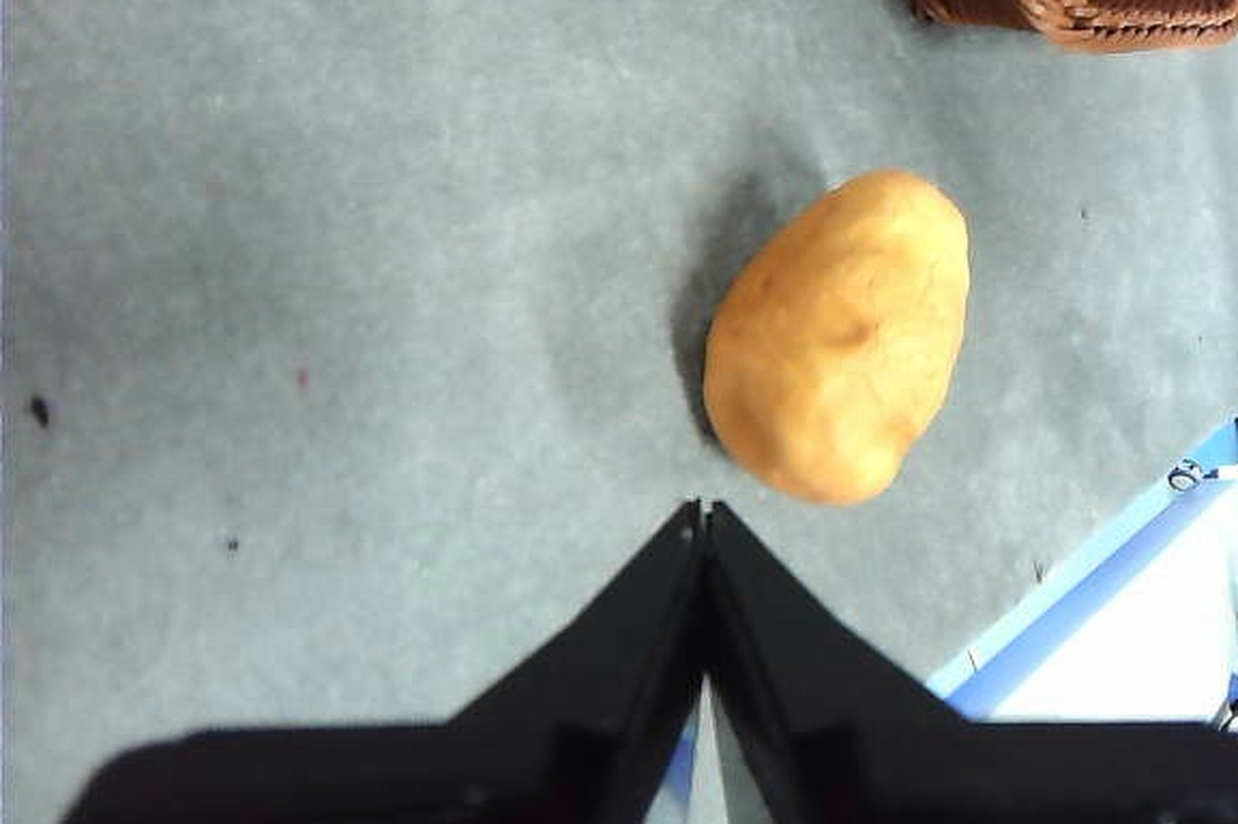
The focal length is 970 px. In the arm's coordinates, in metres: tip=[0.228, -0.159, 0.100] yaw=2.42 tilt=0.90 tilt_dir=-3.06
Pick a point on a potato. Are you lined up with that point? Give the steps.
Potato: at (839, 337)
Where the gripper would land if lowered vertically: (405, 551)
Gap right in the image ≈ 0.083 m
Gap up in the image ≈ 0.050 m
Image right, in the arm's axes = (cos(yaw), sin(yaw)) = (cos(2.42), sin(2.42)) = (-0.751, 0.661)
Image up, in the arm's axes = (-sin(yaw), cos(yaw)) = (-0.661, -0.751)
Move = gap right × image right + gap up × image up = 0.083 × (-0.751, 0.661) + 0.050 × (-0.661, -0.751) = (-0.095, 0.017) m
Goal = tip + move = (0.228, -0.159) + (-0.095, 0.017) = (0.133, -0.142) m
Length of the move = √((-0.095)² + 0.017²) = 0.097 m
Lined up (within 0.02 m)? 0.097 ≥ 0.02, so no
